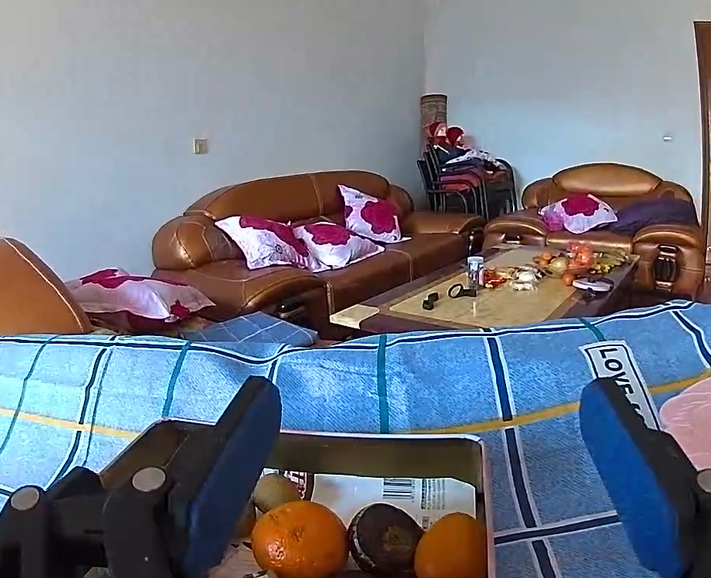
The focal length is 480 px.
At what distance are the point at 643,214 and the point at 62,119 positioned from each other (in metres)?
3.61

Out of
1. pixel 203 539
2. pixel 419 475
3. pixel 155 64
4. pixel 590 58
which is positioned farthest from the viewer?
pixel 590 58

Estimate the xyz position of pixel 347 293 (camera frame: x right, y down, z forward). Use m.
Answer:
(-0.041, 0.021, 2.302)

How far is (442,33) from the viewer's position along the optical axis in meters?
4.11

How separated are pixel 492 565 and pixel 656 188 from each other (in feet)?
12.10

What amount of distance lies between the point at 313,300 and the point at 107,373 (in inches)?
71.97

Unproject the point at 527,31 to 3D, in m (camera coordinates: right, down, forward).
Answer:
(1.499, -2.341, 3.628)

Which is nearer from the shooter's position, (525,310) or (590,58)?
(525,310)

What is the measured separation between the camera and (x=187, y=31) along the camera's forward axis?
2437 mm

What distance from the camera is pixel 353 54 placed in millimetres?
3541

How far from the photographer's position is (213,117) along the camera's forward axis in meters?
2.70

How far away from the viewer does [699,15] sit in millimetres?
2664

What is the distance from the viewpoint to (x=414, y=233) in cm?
332.4

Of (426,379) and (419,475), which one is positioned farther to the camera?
(426,379)

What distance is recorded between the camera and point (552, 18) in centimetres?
345.5

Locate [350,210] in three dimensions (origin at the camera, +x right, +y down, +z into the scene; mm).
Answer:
(-39, -505, 3055)

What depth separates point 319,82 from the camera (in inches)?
130.32

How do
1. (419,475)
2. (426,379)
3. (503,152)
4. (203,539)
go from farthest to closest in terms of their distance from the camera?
(503,152) > (426,379) > (419,475) > (203,539)

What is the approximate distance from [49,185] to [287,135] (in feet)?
5.54

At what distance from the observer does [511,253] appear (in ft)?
7.20

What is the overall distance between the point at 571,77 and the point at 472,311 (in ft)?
10.24

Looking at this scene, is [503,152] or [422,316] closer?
[422,316]

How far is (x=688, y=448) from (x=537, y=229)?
10.379 feet
